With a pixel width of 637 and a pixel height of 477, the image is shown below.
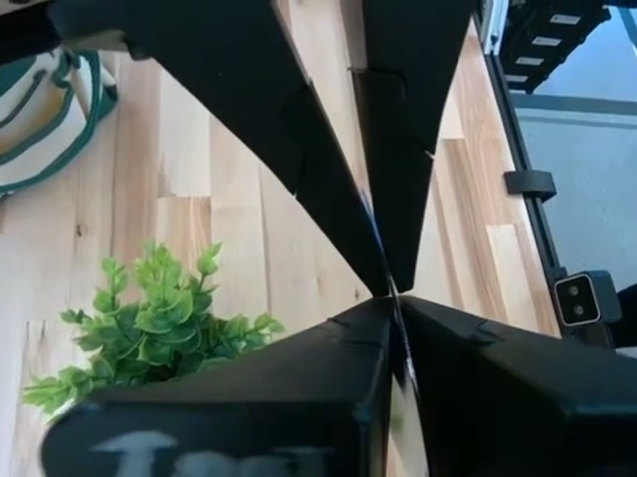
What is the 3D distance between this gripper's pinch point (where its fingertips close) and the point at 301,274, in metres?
0.270

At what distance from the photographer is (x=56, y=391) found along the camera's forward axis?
7.74 inches

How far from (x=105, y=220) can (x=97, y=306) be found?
18.5 centimetres

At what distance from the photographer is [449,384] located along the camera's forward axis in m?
0.063

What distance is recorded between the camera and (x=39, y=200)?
365mm

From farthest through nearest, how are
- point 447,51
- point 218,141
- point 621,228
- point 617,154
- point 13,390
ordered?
point 617,154 → point 621,228 → point 218,141 → point 13,390 → point 447,51

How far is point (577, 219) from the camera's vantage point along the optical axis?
4.887ft

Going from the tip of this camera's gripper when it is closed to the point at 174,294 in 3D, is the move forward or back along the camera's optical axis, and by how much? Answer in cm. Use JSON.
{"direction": "forward", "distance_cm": 8.4}

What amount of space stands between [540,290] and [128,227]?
383 mm

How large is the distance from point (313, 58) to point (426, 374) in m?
0.446

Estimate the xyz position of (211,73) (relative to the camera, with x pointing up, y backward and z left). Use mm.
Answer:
(25, -66, 16)

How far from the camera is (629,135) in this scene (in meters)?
1.682

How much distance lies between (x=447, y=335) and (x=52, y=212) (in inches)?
14.89

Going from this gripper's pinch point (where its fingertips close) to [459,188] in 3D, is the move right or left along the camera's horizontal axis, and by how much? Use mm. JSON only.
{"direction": "right", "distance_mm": 127}

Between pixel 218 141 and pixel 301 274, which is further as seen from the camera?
pixel 218 141

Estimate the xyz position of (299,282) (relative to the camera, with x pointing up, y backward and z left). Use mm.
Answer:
(-38, -373, 16)

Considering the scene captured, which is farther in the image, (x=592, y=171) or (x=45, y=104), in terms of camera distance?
(x=592, y=171)

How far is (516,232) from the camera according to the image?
42.7 cm

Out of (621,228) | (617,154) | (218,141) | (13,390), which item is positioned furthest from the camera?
(617,154)

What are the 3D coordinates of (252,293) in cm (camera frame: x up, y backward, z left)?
(-4.6, -36.4, 5.4)

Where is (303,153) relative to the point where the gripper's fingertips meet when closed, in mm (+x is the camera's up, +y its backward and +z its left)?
(35, 33, 22)

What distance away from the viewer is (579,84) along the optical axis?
173.9 centimetres

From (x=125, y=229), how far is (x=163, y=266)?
0.201 m

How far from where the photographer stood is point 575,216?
1490 mm

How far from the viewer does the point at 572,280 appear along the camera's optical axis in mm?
380

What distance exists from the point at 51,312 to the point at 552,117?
1817 mm

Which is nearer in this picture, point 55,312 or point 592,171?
point 55,312
